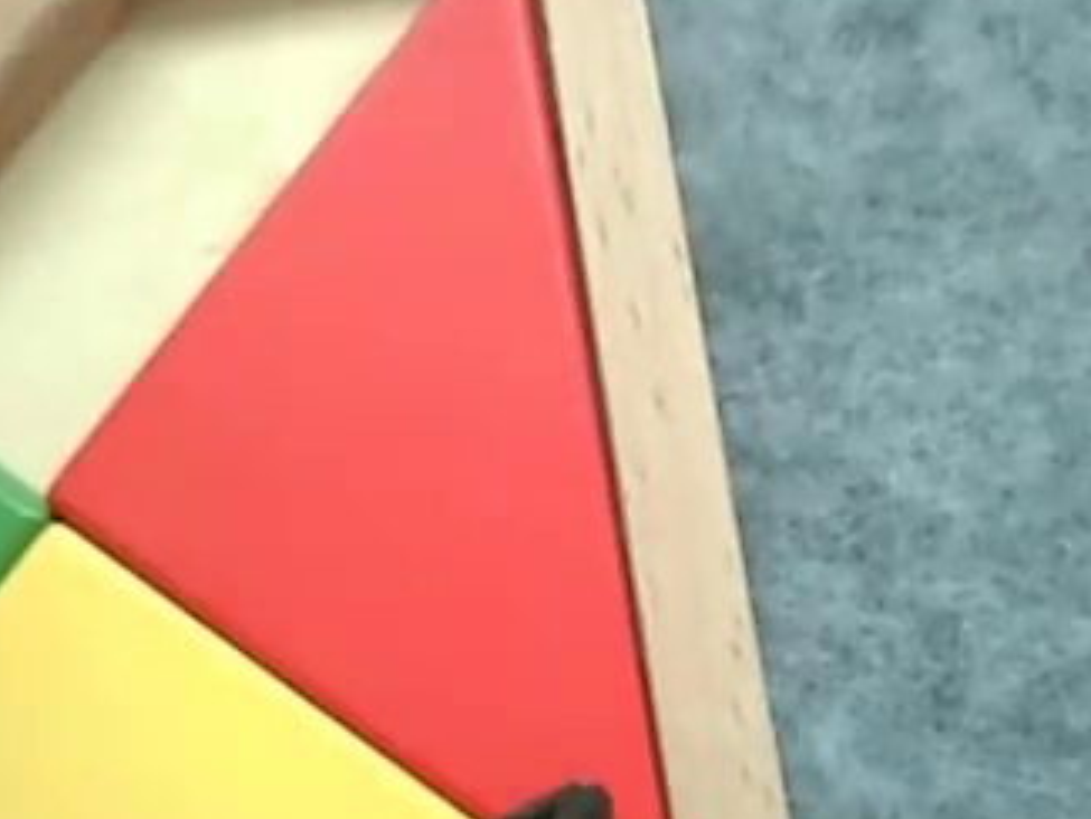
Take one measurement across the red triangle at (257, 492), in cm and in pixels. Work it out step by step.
Actual size: about 4.7 cm
Opposite edges: (71, 522), (602, 437)
Size in pixels = sqrt((602 - 71)^2 + (522 - 437)^2) = 538 px
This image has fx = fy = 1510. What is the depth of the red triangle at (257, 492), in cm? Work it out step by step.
Depth = focal length * actual size / size in pixels = 1510 * 4.7 / 538 = 13.2 cm
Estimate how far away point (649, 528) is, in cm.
13.3
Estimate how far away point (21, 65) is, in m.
0.145
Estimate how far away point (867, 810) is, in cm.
13.9
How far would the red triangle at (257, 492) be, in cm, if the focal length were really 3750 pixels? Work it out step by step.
Depth = focal length * actual size / size in pixels = 3750 * 4.7 / 538 = 32.8 cm
